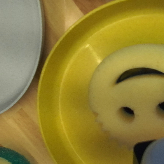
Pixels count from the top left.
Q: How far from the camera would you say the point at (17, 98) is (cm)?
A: 23.8
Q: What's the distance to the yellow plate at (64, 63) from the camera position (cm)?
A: 22.6
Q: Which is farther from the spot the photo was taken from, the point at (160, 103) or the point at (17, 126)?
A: point at (17, 126)
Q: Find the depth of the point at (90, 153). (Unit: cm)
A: 24.6
